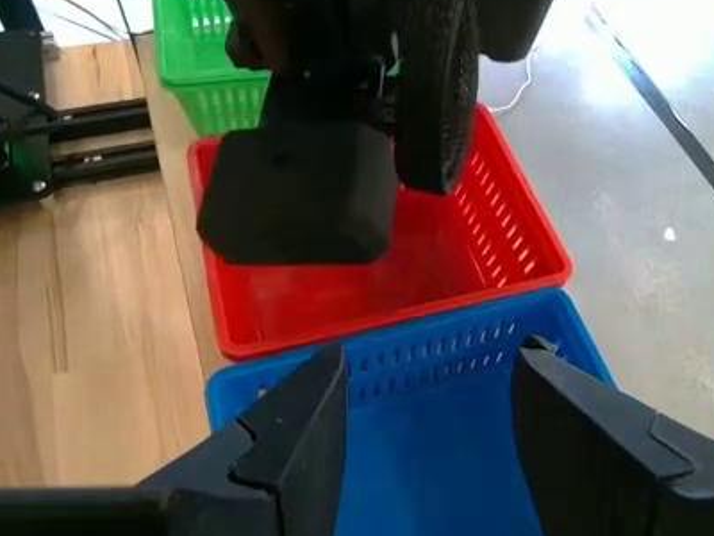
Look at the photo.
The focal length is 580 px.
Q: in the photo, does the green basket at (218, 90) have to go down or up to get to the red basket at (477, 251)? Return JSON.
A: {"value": "down"}
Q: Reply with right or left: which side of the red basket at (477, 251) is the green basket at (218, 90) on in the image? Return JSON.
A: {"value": "left"}
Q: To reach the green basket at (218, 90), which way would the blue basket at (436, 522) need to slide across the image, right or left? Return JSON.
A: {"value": "left"}
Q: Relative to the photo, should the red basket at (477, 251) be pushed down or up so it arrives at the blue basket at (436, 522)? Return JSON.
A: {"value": "down"}
